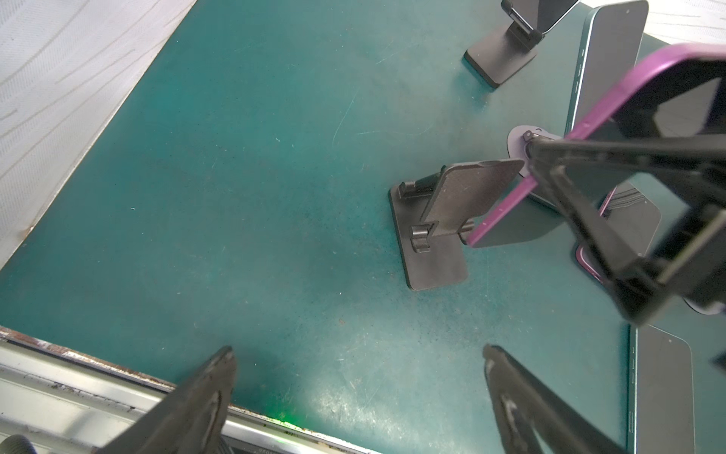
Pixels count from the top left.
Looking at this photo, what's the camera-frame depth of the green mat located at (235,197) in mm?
Roughly 273 millimeters.
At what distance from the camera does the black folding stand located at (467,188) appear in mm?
Roughly 199 millimeters.
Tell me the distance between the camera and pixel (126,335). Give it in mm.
Roughly 225 millimeters.
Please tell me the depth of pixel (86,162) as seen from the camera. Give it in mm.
Roughly 259 millimeters.
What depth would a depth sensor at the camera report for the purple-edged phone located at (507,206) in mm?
Roughly 156 millimeters.
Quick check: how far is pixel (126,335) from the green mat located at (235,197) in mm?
Roughly 147 millimeters.
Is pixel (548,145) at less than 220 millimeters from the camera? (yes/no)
Yes.
